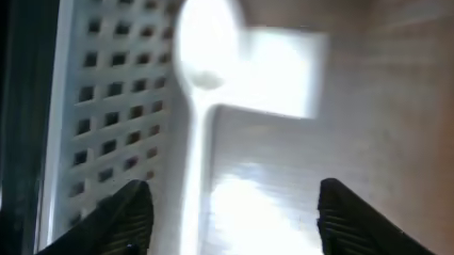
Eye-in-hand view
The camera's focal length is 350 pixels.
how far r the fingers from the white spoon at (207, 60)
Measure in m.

0.114

